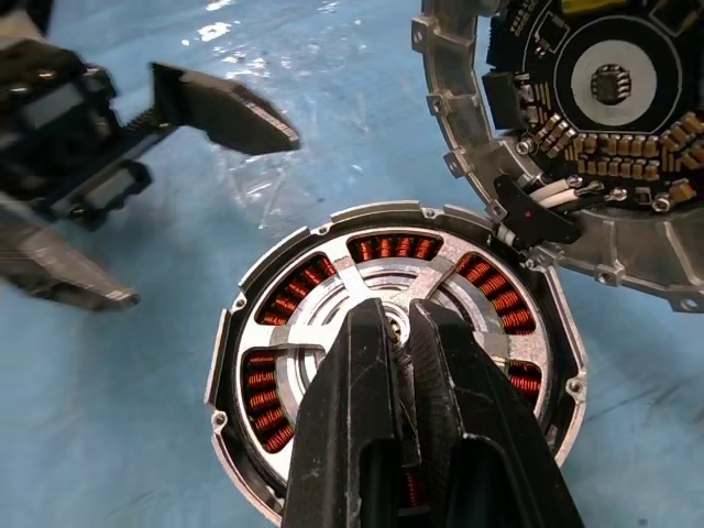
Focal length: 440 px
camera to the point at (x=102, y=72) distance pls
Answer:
Around 17.0 cm
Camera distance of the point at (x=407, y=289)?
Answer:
Around 10.9 cm
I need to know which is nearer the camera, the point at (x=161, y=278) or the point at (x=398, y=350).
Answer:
The point at (x=398, y=350)
